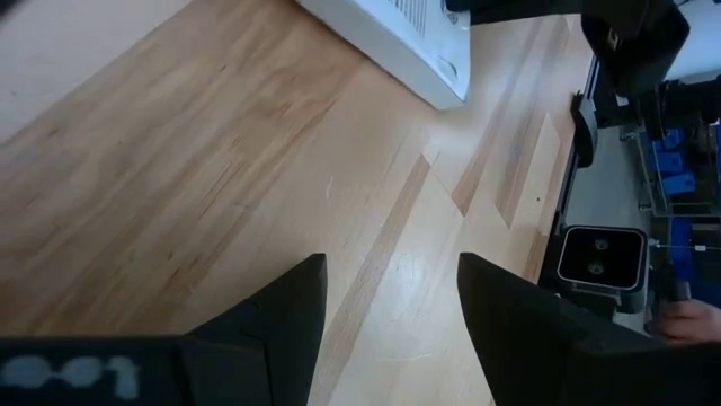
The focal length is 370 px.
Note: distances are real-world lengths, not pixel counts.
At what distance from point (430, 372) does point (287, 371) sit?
10.2cm

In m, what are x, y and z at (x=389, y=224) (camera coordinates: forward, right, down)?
(0.139, 0.010, 0.007)

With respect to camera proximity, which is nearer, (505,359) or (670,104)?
(505,359)

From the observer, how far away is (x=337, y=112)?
123mm

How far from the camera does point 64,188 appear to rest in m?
0.072

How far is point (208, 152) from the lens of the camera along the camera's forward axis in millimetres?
92

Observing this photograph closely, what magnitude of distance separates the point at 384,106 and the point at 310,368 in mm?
95

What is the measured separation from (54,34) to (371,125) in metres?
0.089

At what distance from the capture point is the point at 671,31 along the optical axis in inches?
6.19

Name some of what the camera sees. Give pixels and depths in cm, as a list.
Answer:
- box (394, 34): 12.0 cm

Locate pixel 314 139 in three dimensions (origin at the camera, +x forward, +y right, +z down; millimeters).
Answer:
(116, -15, -22)

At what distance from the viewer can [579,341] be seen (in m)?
0.058

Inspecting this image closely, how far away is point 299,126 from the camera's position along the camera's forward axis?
11.2 centimetres

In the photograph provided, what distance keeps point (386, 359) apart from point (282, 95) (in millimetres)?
99

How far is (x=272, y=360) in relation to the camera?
6.1 centimetres

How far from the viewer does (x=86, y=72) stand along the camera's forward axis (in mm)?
75

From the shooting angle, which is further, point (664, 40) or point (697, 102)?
point (697, 102)

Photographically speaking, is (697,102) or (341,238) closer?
(341,238)
